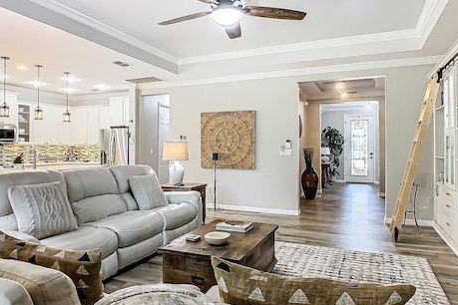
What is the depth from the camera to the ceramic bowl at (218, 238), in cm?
277.3
